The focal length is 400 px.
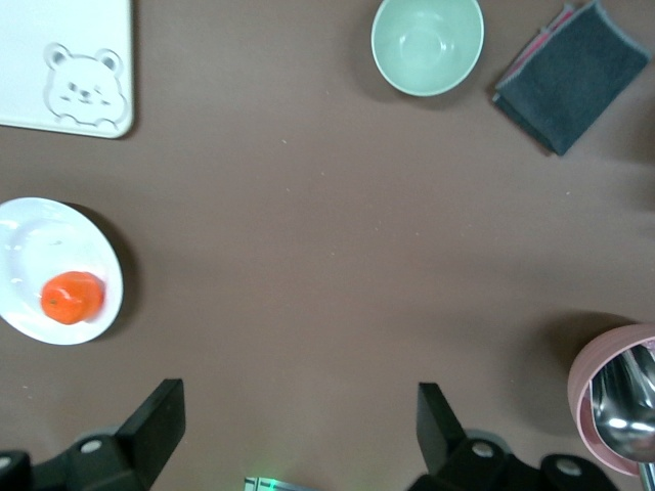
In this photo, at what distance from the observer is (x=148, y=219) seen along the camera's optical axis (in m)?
0.566

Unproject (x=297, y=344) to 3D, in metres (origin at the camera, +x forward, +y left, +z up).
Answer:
(0.592, 0.049, -0.145)

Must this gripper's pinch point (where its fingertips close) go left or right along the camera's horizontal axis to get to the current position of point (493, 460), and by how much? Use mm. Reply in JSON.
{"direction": "right", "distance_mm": 53}

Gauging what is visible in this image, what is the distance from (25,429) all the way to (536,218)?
893 mm

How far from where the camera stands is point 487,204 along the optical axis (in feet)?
1.684

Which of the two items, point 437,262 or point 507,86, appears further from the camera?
point 437,262

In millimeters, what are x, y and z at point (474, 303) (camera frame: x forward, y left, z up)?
(549, -200, -78)

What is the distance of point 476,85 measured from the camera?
0.479m

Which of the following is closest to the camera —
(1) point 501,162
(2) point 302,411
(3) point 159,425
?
(3) point 159,425

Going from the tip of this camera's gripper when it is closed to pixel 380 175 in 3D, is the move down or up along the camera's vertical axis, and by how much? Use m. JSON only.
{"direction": "up", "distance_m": 0.153}

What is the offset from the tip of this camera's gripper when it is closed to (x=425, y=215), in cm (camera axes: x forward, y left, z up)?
(36.1, -13.7, 10.2)

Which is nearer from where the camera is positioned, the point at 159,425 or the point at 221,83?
the point at 159,425

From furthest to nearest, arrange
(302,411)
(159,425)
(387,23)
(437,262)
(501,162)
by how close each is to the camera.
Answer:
(302,411)
(437,262)
(501,162)
(387,23)
(159,425)

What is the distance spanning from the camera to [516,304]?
0.543m

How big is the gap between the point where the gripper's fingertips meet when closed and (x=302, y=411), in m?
0.501

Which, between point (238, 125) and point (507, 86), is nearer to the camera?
point (507, 86)

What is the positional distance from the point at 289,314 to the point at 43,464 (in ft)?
1.571

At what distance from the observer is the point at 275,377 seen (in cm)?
61.0

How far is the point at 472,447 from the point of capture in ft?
0.348

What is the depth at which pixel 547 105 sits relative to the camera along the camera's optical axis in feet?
1.519

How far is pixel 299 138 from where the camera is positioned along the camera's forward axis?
516 millimetres

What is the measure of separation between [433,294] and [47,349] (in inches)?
24.43

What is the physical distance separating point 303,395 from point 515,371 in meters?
0.316

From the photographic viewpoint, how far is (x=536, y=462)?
60.0 centimetres

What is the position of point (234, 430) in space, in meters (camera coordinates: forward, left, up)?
(0.643, 0.156, -0.299)

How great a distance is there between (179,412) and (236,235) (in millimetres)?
426

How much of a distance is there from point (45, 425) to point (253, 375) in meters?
0.395
